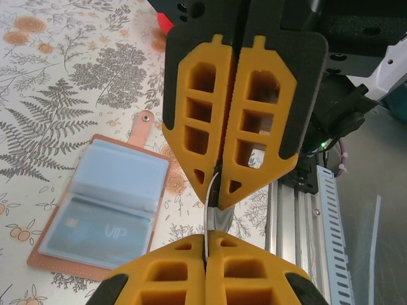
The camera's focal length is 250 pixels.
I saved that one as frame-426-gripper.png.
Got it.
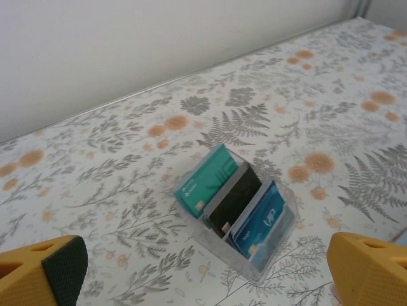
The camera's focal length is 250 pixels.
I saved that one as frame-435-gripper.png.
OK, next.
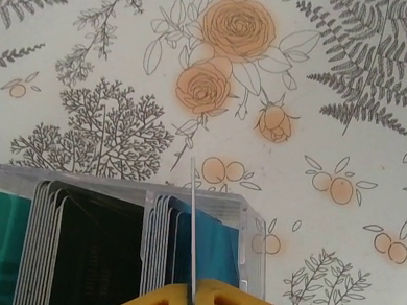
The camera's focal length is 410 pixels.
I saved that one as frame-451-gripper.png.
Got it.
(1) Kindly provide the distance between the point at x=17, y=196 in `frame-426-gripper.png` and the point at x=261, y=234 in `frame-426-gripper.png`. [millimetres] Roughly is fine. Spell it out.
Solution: Two hundred eighty-two millimetres.
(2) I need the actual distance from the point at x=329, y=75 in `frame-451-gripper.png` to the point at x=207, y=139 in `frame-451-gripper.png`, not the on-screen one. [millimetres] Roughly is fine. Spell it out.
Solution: Seventy-four millimetres.
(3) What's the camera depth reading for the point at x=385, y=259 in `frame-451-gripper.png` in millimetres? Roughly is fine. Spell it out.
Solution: One hundred ninety millimetres.
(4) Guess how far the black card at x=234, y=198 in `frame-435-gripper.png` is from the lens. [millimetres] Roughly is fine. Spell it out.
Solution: Two hundred eighty-nine millimetres.
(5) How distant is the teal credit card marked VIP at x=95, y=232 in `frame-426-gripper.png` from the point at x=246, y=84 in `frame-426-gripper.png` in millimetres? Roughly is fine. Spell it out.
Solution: Two hundred twenty-nine millimetres.
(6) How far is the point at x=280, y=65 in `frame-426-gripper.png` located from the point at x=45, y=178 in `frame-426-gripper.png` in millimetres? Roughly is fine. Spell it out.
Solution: Two hundred seventy-six millimetres.
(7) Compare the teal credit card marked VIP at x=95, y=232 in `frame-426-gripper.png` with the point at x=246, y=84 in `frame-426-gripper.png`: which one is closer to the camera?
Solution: The point at x=246, y=84 in `frame-426-gripper.png`.
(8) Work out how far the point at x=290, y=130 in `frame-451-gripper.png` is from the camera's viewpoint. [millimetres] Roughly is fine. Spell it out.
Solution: Two hundred four millimetres.
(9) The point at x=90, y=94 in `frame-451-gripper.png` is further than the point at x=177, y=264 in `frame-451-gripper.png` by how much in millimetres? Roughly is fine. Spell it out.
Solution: Seventy-one millimetres.
